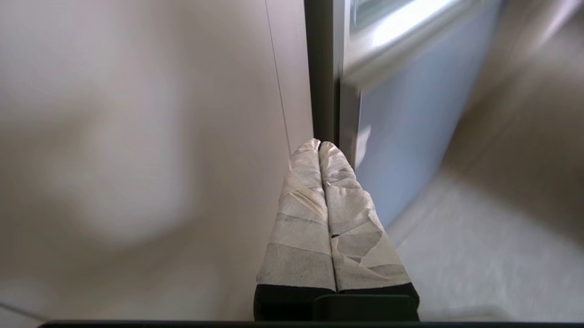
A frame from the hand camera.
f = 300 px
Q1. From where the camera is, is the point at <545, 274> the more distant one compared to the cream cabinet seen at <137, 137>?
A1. Yes.

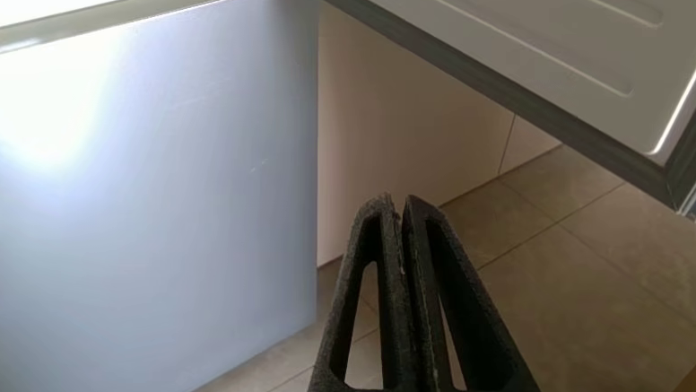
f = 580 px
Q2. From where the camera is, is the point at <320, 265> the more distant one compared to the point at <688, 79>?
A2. Yes.

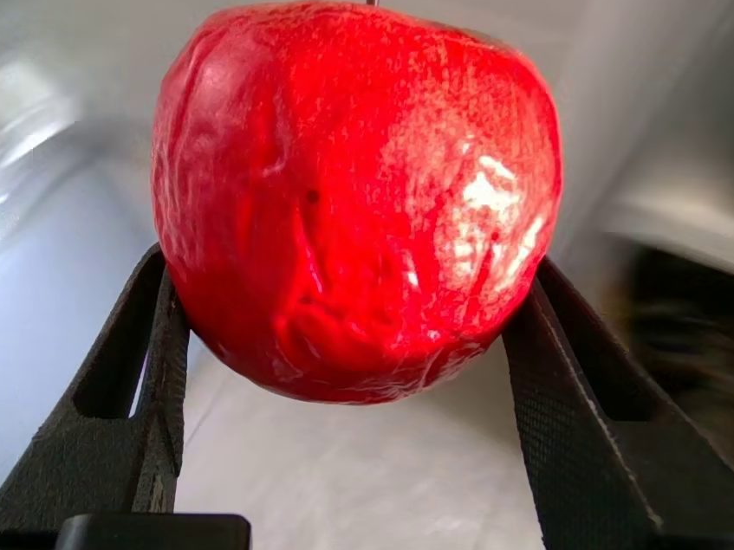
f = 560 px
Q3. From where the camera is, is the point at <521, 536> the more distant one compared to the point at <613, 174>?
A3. Yes.

